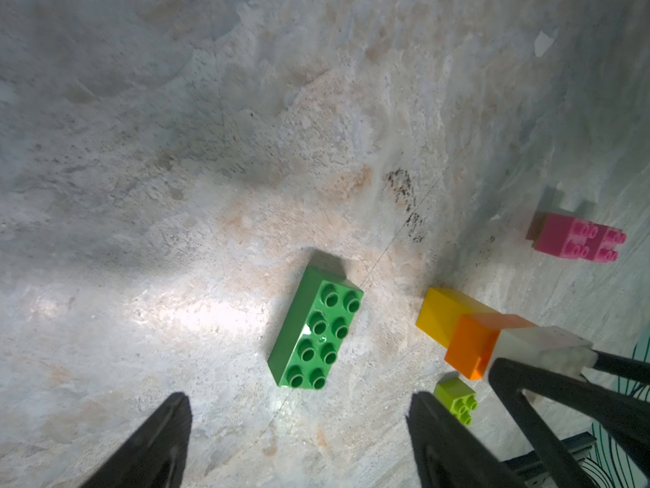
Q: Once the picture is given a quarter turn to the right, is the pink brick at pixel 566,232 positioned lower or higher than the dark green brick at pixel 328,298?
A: lower
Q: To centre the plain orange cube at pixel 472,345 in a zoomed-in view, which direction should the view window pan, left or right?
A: right
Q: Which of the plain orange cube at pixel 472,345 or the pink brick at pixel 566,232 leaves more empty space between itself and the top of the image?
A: the plain orange cube
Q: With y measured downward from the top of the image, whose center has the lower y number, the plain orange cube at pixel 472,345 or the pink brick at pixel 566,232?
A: the pink brick
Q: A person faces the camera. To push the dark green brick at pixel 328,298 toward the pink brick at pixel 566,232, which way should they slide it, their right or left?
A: left
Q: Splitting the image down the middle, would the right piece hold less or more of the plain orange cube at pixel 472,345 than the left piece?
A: more
